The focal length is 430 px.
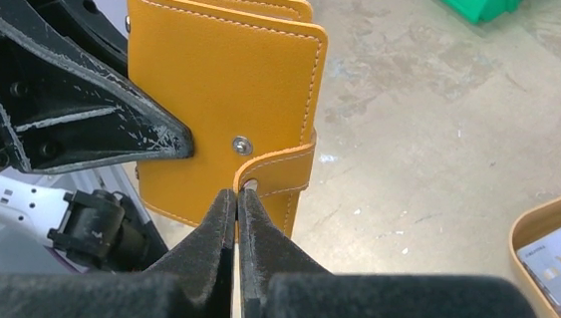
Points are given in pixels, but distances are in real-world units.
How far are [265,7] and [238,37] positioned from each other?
15 millimetres

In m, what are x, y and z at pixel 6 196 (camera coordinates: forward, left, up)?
(0.465, 0.313, -0.043)

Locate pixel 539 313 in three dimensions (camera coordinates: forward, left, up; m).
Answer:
(0.419, -0.236, -0.142)

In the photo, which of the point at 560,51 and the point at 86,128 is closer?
the point at 86,128

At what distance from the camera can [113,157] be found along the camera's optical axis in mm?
181

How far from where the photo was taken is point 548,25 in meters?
0.554

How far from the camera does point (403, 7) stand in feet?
2.157

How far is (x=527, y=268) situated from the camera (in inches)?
16.25

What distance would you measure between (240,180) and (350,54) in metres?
0.546

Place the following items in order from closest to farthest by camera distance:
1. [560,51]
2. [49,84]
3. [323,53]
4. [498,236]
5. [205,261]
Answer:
1. [205,261]
2. [323,53]
3. [49,84]
4. [498,236]
5. [560,51]

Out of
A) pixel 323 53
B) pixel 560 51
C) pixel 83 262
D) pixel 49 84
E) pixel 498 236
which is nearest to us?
pixel 323 53

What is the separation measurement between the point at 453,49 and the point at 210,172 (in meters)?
0.507

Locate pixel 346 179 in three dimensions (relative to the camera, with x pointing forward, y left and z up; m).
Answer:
(0.556, -0.081, -0.026)

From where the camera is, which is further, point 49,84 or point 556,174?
point 556,174

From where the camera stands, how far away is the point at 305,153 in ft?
0.510

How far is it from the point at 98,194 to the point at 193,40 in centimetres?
43.4

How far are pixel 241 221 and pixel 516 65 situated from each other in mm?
538

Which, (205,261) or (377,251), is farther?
(377,251)

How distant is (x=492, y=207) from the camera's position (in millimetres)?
477

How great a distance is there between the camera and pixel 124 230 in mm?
555

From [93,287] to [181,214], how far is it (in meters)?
0.166

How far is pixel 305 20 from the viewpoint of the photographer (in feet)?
0.487

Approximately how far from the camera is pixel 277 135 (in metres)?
0.159
